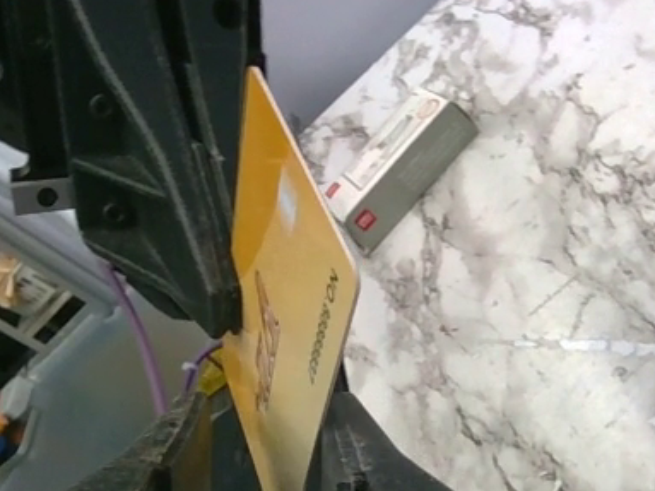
**Pick the nearer of the spot at (327, 317) and the spot at (584, 209).**
the spot at (327, 317)

**Find the depth of the spot at (115, 62). Round it. Say it as you would aloud.**
eighteen centimetres

**What's the distance to the spot at (479, 207) from the camera position? Round it. Say it as you would aloud.**
forty-eight centimetres

**Give an estimate of the distance between the spot at (503, 455) and the spot at (479, 207). Round it. Say it as you would aloud.**
eighteen centimetres

**What is the Euclidean distance between the spot at (584, 209) and the spot at (327, 317)? Round it. Say it as you would aloud.**
thirty-three centimetres

